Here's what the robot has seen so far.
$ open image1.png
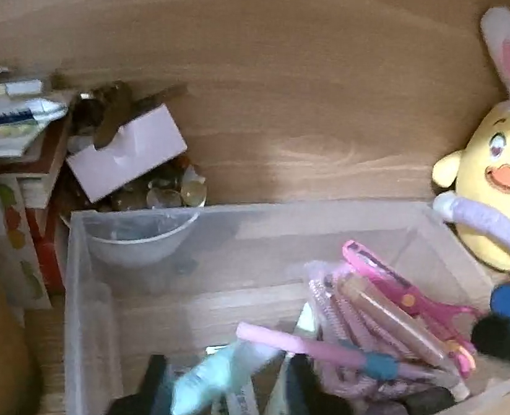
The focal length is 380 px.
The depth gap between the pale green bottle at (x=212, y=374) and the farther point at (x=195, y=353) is 5.0 cm.
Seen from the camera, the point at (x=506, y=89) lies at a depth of 37.4 cm.
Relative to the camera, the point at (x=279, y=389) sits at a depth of 19.8 cm.
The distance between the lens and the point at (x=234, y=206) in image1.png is 23.4 cm.
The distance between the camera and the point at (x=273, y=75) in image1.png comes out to 30.8 cm.
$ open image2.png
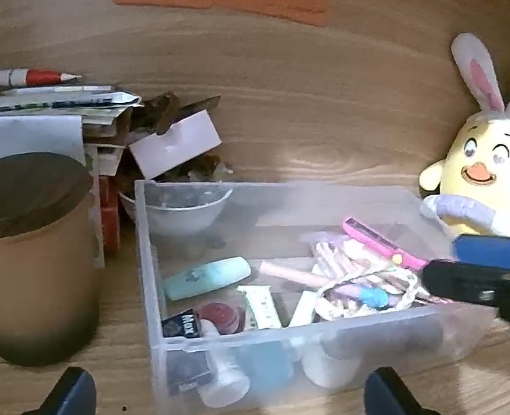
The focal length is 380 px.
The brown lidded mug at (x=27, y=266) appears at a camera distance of 16.7 cm.
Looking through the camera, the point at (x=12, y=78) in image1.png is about 23.2 cm away.
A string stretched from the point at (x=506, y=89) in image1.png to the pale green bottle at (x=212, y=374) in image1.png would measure 44.9 cm.
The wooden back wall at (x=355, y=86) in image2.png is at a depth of 41.4 cm.
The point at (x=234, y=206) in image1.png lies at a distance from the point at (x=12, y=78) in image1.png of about 19.5 cm.
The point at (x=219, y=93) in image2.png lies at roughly 37.6 cm from the camera.
